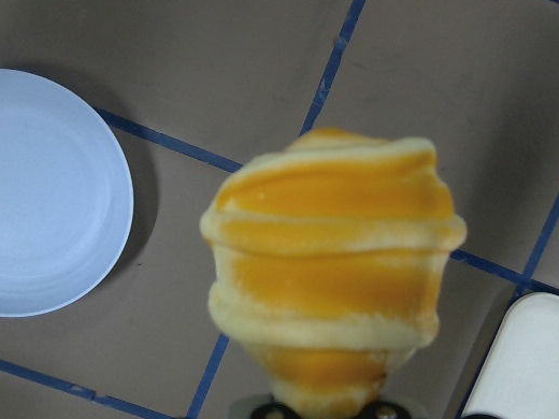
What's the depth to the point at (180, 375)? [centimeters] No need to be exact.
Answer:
46 cm
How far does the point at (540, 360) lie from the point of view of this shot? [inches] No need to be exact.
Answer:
19 in
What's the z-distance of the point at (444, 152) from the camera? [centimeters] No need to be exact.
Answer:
44 cm
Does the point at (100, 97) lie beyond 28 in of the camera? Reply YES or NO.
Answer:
NO
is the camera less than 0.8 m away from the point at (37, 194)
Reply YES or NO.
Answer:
YES
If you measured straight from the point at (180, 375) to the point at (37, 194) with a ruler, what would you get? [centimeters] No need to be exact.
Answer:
20 cm
